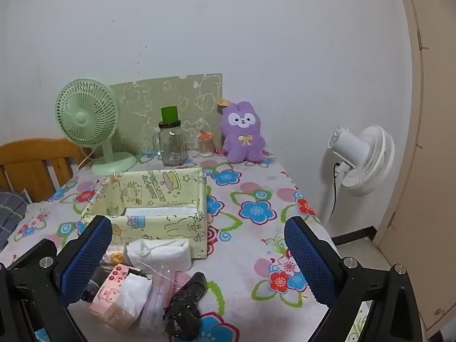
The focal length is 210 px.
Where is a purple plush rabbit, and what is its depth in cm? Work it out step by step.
Position in the image: (239, 126)
Edge pixels: (224, 135), (259, 130)
Size in the image = √((259 − 224)² + (135 − 130)²) = 35 px
Physical size ≈ 12.0 cm
Depth = focal length × physical size ÷ size in the image = 210 × 12.0 ÷ 35 = 72.0 cm
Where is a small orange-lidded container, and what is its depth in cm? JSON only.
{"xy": [205, 139], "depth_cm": 68.9}
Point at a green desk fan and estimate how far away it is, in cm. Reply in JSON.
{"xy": [85, 106], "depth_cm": 52.0}
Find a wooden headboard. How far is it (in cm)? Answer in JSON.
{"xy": [23, 160], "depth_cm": 80.2}
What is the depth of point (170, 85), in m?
0.719
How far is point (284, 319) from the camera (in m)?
0.192
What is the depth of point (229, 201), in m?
0.468
